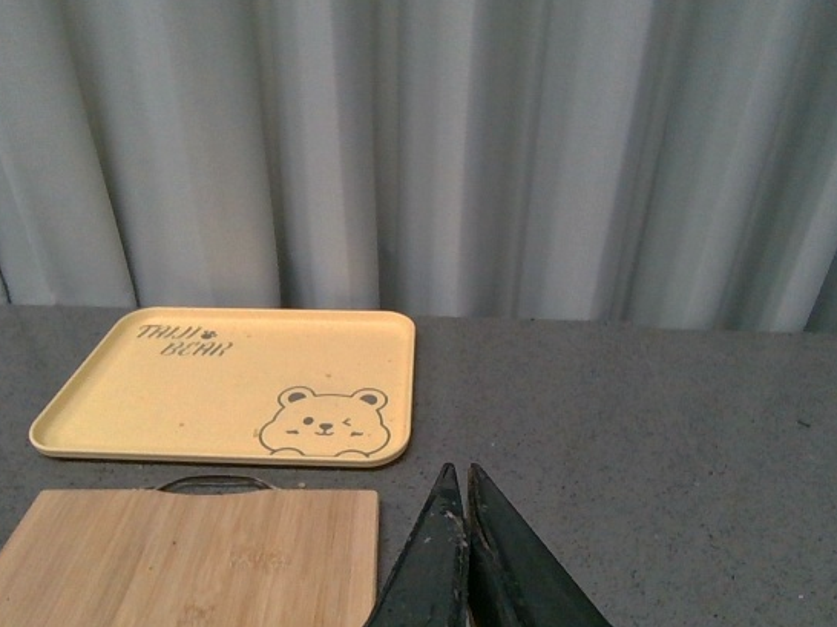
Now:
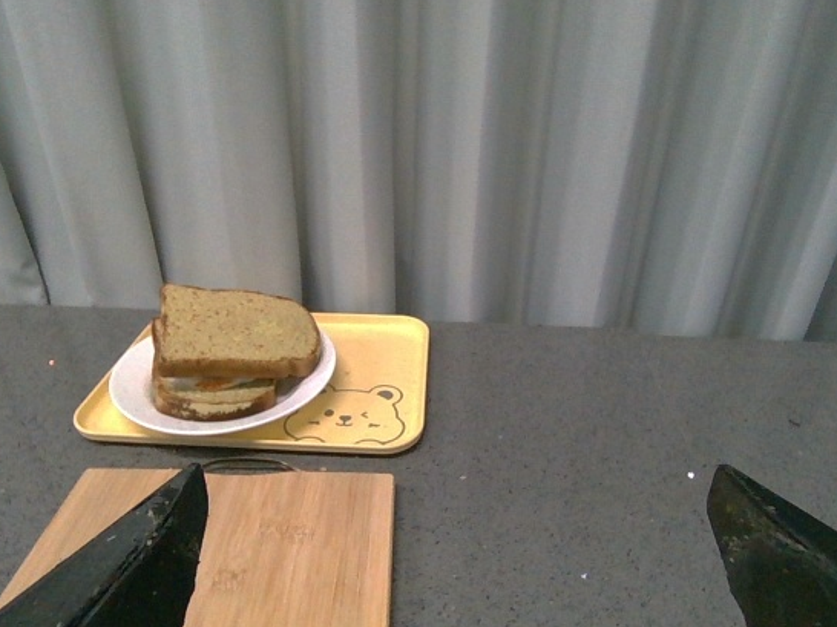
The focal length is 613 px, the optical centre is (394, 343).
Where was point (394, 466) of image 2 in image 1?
[379, 480]
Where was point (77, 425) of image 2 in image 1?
[33, 440]
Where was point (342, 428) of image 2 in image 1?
[322, 438]
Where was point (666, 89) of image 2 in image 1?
[666, 67]
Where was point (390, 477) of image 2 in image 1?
[374, 494]
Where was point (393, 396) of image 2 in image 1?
[377, 400]
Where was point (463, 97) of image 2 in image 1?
[449, 76]
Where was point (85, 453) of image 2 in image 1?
[42, 470]
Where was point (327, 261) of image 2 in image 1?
[305, 254]
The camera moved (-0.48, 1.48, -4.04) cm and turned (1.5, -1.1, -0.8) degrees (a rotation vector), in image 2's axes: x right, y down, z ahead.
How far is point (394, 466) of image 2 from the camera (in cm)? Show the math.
Same point in image 1: (379, 480)
Lens distortion: small
With the camera's turn undone = (379, 480) rotated by (-1.5, 1.1, 0.8) degrees = (389, 497)
Parallax in y = 497 − 466 = 31 px
Pixels from centre = 497 − 343 = 154 px
Depth = (focal length × move down − pixels from centre × move ahead) / parallax = (613 × 1.48 − 154 × (-4.04)) / 31 = (907.24 − (-622.16)) / 31 = 1529.4 / 31 = 49.3 cm
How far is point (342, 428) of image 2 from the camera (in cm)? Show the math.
Same point in image 1: (322, 438)
Lens distortion: small
With the camera's turn undone = (322, 438) rotated by (-1.5, 1.1, 0.8) degrees = (332, 453)
Parallax in y = 453 − 428 = 25 px
Pixels from centre = 453 − 343 = 110 px
Depth = (focal length × move down − pixels from centre × move ahead) / parallax = (613 × 1.48 − 110 × (-4.04)) / 25 = (907.24 − (-444.4)) / 25 = 1351.64 / 25 = 54.1 cm
